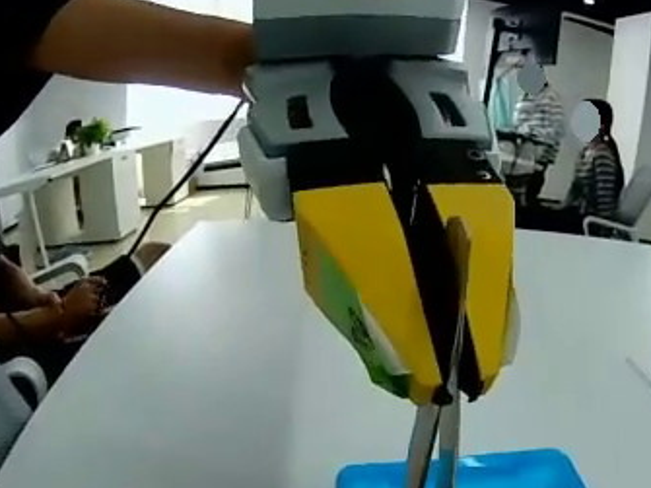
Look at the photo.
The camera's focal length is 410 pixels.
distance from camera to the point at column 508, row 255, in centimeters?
8.0 cm
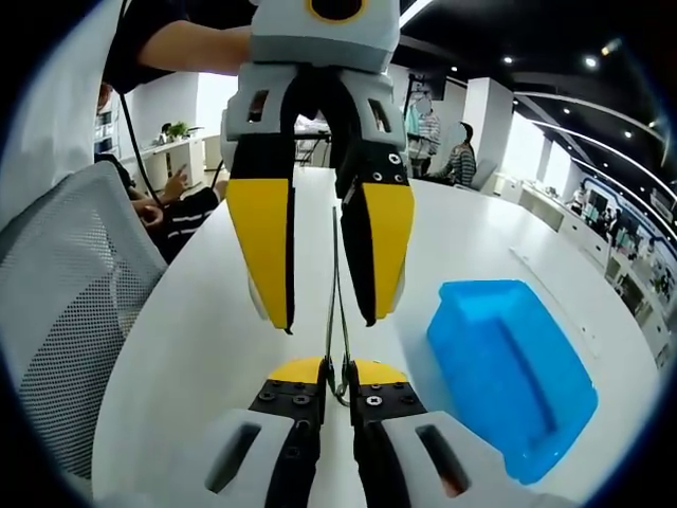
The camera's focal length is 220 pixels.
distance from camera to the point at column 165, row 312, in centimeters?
16.0 cm
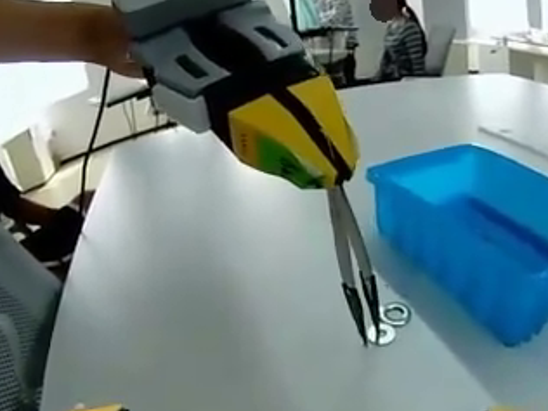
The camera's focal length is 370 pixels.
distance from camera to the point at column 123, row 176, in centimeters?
56.4 cm
